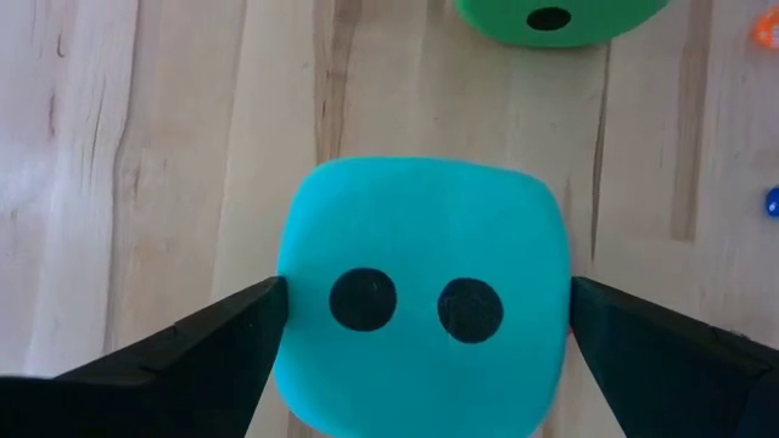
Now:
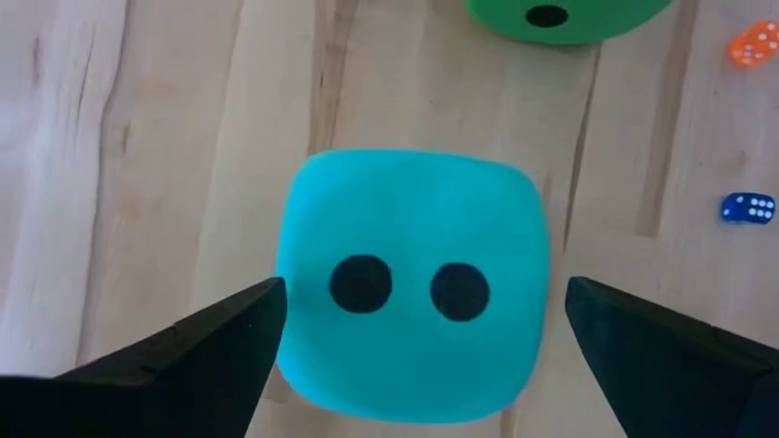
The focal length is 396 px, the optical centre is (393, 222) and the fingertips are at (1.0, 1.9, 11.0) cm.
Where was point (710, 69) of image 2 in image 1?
[735, 56]
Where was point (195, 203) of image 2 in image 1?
[206, 240]
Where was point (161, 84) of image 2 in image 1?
[168, 126]
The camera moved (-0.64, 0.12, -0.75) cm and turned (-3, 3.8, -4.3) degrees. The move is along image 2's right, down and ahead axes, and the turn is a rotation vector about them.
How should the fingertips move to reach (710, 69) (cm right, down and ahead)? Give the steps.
In image 1: (735, 56)
Lens distortion: small
With the camera's turn undone = (735, 56) rotated by (3, -3.8, 4.3) degrees = (710, 65)
Parallax in y = 65 - 69 = -4 px, too small to triangulate
Estimated depth: about 19.2 cm
Right of the camera: about 15.6 cm
Down from the camera: about -7.5 cm
Offset = (right, down, depth) - fingertips = (15.6, -7.5, 19.2) - (1.0, 1.9, 11.0) = (14.6, -9.4, 8.2) cm
Would closing now pinch that exact spot? no
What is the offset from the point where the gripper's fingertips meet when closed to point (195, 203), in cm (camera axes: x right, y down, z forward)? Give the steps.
In image 1: (206, 240)
Lens distortion: small
With the camera's turn undone = (206, 240) rotated by (3, -3.8, 4.3) degrees = (173, 204)
Parallax in x = 173 - 195 = -22 px
Pixels from centre = 173 - 393 = -220 px
Depth = (focal length * move right - pixels from centre * move ahead) / parallax = (396 * (-0.64) - (-220) * (-0.75)) / (-22) = (-253.44 - 165) / (-22) = -418.44 / (-22) = 19.0 cm
Right of the camera = (x - centre x) * depth / focal length = (195 - 393) * 19.0 / 396 = -9.5 cm
Down from the camera = (y - centre y) * depth / focal length = (203 - 222) * 19.0 / 396 = -0.9 cm
Offset = (right, down, depth) - fingertips = (-9.5, -0.9, 19.0) - (1.0, 1.9, 11.0) = (-10.5, -2.8, 8.0) cm
Would closing now pinch that exact spot? no
